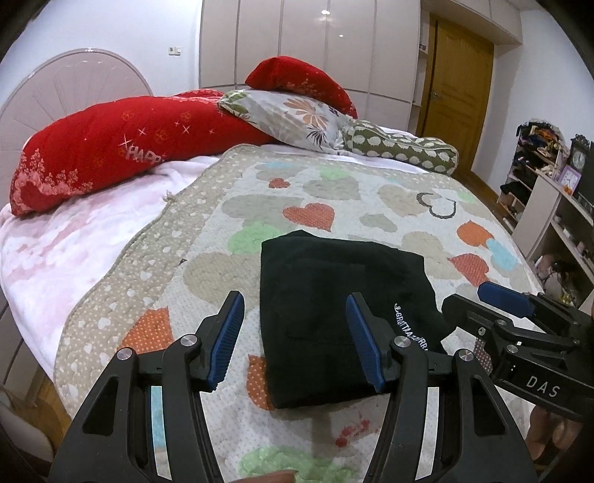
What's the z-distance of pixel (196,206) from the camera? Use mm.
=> Roughly 388mm
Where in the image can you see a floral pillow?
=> (293,119)
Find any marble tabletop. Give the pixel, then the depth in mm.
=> No marble tabletop in this image
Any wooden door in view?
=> Yes
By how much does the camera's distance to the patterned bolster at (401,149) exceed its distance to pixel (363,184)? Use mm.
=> Roughly 143mm
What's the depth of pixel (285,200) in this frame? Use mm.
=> Roughly 429mm
